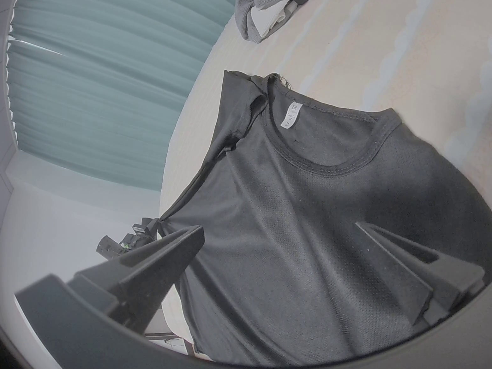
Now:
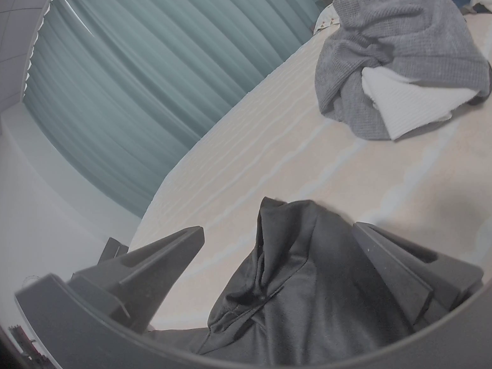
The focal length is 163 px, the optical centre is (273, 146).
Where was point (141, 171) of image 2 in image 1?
[148, 149]
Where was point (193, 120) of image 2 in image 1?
[176, 87]
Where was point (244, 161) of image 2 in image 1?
[215, 85]
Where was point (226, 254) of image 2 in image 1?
[212, 126]
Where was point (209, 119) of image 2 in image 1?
[189, 80]
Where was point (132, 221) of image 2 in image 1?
[154, 196]
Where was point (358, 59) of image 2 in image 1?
[248, 4]
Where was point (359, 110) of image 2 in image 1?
[251, 30]
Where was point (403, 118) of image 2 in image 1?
[262, 26]
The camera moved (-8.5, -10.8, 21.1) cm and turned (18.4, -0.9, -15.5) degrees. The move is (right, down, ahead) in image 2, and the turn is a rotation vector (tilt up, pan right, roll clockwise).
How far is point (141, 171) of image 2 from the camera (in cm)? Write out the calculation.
In image 1: (148, 149)
Lens distortion: too large to triangulate
Estimated depth: about 147.6 cm
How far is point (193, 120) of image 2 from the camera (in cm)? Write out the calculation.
In image 1: (176, 87)
Lens distortion: too large to triangulate
Estimated depth: about 133.8 cm
